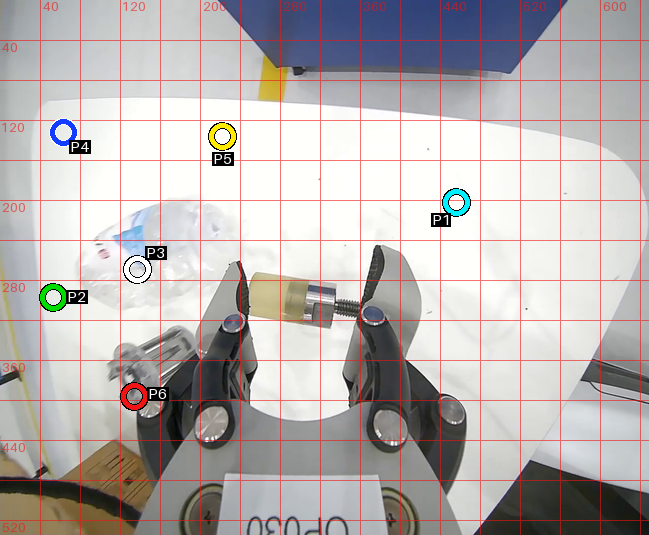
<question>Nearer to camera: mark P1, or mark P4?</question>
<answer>Mark P1</answer>
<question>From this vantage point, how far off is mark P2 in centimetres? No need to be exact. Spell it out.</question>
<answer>Thirty-two centimetres</answer>
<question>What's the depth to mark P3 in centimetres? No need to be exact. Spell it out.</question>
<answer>Eighteen centimetres</answer>
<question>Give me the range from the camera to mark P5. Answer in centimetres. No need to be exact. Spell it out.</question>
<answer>Nineteen centimetres</answer>
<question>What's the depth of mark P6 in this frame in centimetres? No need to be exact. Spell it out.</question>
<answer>Nineteen centimetres</answer>
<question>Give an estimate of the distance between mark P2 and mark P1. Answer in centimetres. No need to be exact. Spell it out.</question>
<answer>Forty-nine centimetres</answer>
